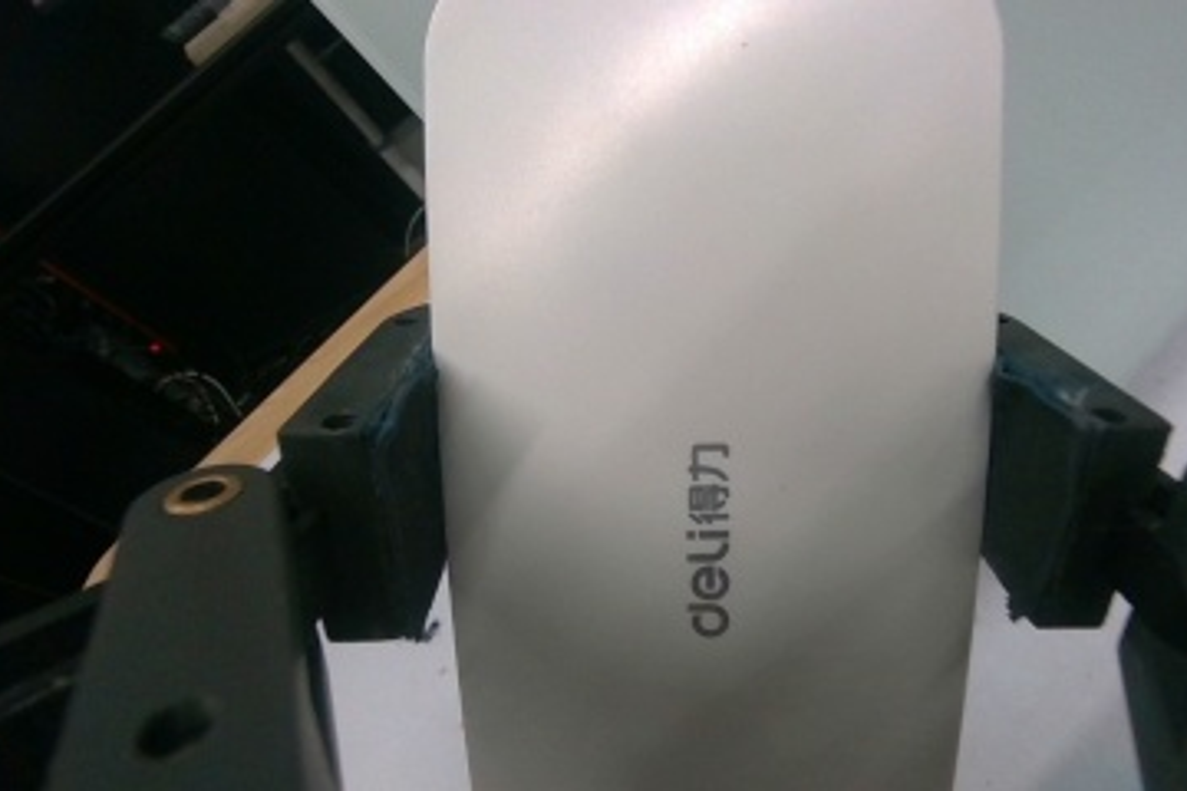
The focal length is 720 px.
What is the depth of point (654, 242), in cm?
8.8
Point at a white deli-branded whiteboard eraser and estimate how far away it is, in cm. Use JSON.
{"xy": [717, 163], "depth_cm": 8.7}
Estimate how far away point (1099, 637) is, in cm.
16.0
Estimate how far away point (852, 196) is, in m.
0.087
